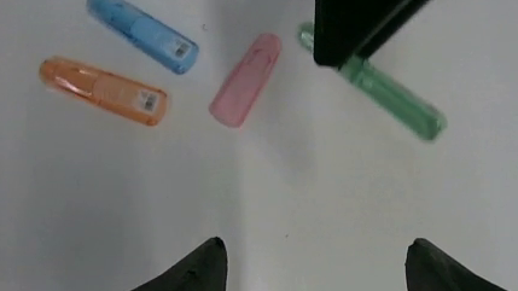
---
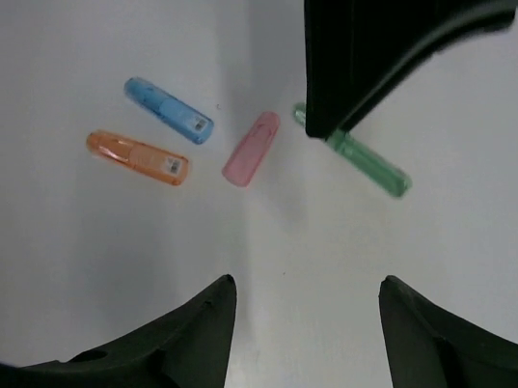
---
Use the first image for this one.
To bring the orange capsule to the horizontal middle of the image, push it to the right.
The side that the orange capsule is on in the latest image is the left.
